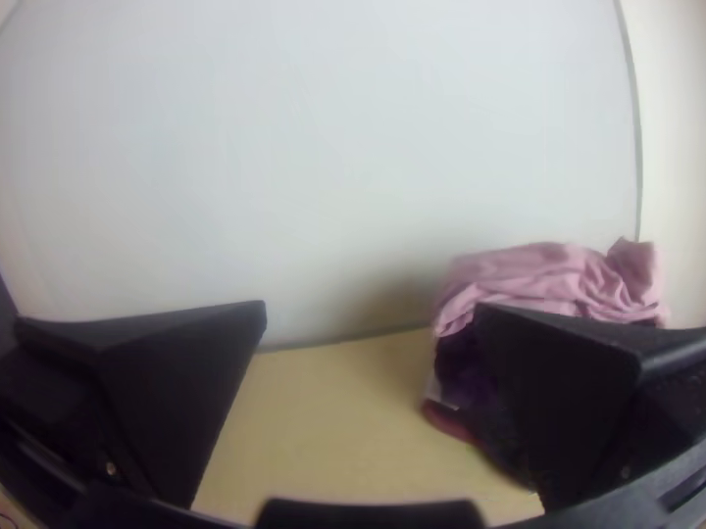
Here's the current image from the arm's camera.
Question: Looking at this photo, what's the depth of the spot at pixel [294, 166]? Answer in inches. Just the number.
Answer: 23.2

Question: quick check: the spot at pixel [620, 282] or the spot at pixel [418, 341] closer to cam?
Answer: spot at pixel [620, 282]

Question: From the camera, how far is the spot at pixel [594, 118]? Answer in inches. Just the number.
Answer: 19.1

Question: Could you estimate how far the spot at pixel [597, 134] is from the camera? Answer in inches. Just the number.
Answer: 19.7

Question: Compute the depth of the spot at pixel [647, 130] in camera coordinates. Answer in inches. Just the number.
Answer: 18.5

